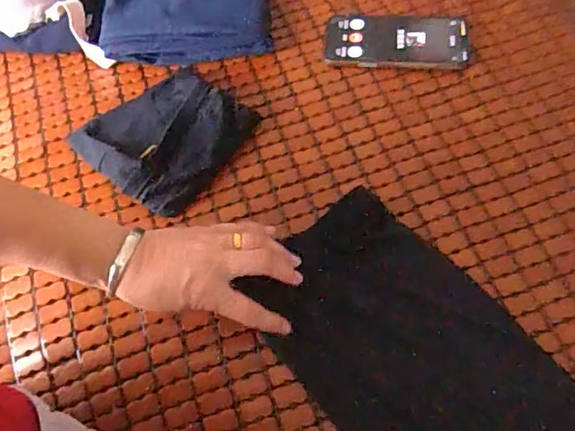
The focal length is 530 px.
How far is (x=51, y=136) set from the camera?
22.50 inches

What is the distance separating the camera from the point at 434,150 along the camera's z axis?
1.752ft

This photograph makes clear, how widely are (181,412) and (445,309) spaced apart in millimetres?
239

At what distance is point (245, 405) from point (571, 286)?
0.979 ft

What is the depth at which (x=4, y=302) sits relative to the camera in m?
0.493

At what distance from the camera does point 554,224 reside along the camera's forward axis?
1.605 feet

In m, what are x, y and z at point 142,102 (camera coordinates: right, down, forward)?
(-0.157, -0.123, 0.569)

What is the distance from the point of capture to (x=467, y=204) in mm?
505

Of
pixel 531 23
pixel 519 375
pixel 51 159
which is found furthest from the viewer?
pixel 531 23

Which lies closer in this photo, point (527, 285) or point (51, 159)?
point (527, 285)

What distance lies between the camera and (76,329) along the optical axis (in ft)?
1.540

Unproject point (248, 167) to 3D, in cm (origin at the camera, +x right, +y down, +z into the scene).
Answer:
(-4.0, -4.9, 53.8)

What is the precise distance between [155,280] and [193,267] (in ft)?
0.103

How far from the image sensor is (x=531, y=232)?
48.8 centimetres

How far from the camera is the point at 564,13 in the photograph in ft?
2.037

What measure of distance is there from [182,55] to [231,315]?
1.095ft

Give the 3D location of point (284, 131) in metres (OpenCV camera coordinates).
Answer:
(-0.003, -0.089, 0.562)

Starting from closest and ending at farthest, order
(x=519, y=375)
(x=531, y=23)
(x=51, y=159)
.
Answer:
(x=519, y=375)
(x=51, y=159)
(x=531, y=23)

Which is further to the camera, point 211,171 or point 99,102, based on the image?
point 99,102

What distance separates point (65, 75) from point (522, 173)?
51.6 centimetres

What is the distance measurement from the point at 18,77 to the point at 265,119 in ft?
0.985

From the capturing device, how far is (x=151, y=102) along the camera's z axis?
565 mm

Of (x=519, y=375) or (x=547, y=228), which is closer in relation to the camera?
(x=519, y=375)
